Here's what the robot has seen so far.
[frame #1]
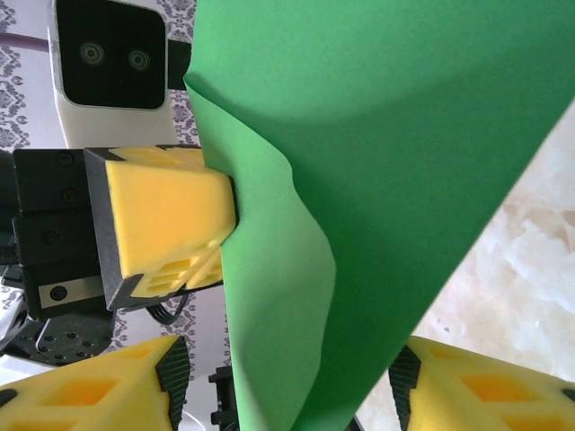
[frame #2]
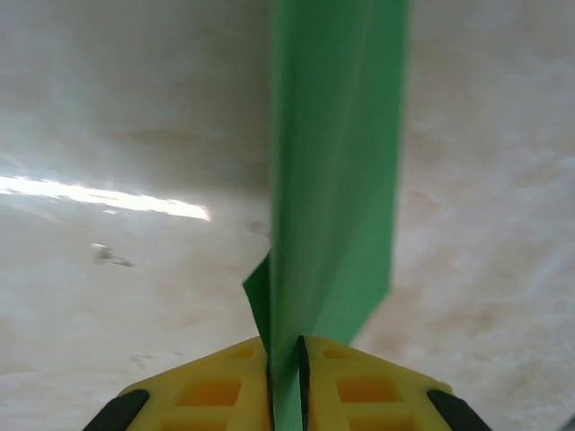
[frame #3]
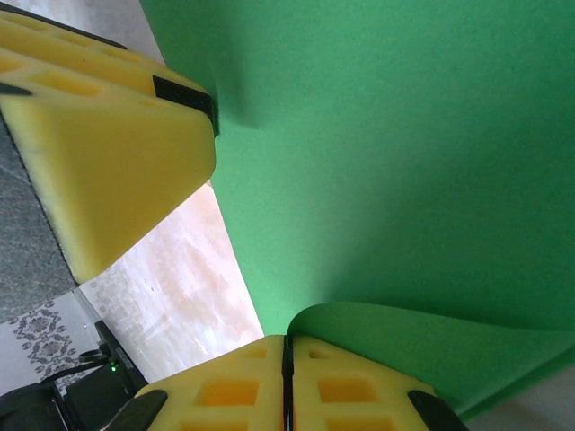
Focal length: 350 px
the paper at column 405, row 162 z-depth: 63 millimeters
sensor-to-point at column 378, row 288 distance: 79 millimeters
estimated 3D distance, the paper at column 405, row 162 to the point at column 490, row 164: 14 millimeters
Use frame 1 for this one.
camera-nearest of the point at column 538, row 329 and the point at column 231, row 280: the point at column 231, row 280
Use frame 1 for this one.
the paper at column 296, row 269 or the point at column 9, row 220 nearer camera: the paper at column 296, row 269
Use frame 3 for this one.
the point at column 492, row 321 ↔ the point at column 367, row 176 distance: 34 millimeters
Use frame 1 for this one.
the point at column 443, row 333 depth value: 264 millimeters
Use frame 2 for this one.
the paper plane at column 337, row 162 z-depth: 127 millimeters
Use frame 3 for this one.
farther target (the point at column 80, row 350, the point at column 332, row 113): the point at column 80, row 350
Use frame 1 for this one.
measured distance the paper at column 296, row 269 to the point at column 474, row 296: 209 millimeters
